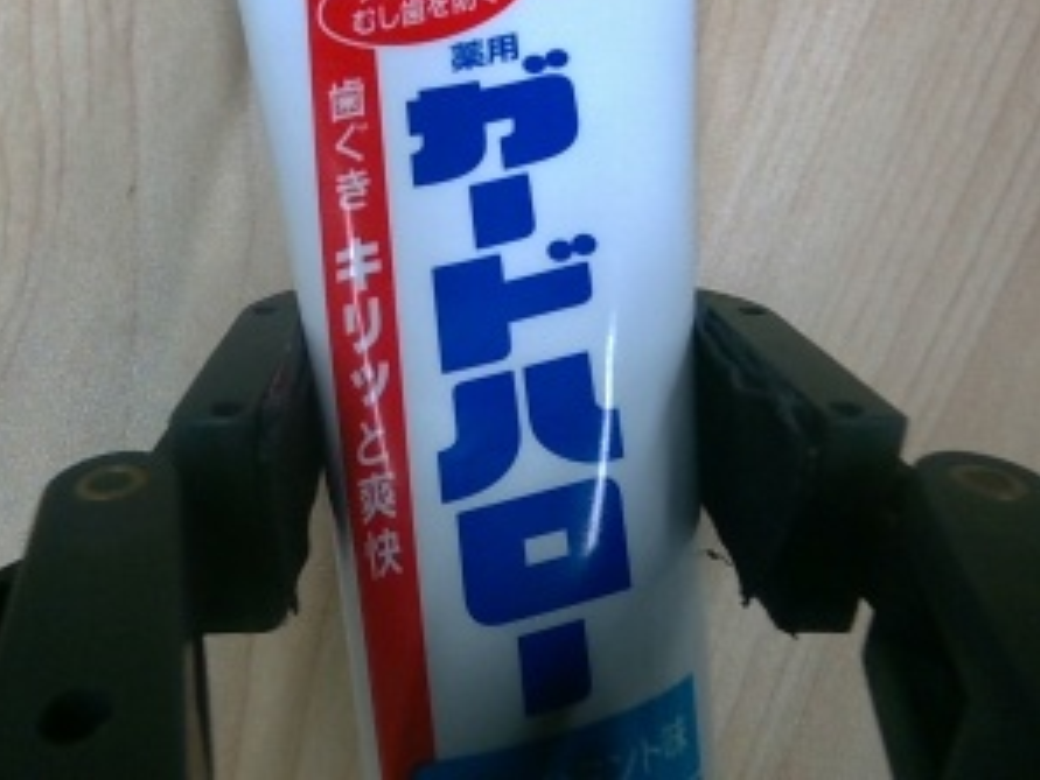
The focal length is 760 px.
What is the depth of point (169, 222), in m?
0.11
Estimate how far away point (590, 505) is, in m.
0.08
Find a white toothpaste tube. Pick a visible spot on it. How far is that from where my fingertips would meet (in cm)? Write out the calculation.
Where the fingertips would meet: pixel (512, 374), depth: about 11.2 cm
White toothpaste tube: pixel (509, 376), depth: about 7.8 cm
Ahead = object depth - fingertip depth = 7.8 - 11.2 = -3.4 cm
Right of the fingertips: about -0.3 cm
Down from the fingertips: about 0.0 cm
Straight-line distance = sqrt(ahead^2 + right^2 + down^2) = sqrt((-3.4)^2 + (-0.3)^2 + 0.0^2) = 3.4 cm
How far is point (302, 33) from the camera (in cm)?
7.9
